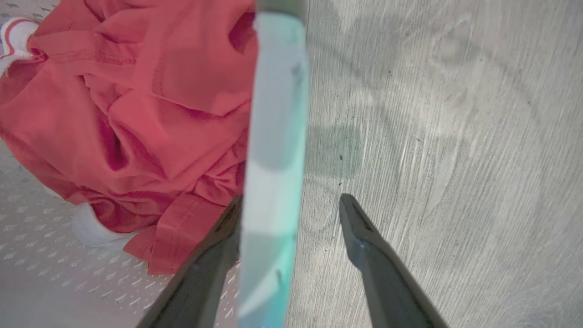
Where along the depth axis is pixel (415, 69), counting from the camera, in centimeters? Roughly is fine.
18
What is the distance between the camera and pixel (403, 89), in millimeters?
189
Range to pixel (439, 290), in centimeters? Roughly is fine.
23
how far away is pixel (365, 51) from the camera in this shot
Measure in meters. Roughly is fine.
0.19
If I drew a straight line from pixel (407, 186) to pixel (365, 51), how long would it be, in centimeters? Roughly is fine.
13
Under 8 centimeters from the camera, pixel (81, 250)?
no
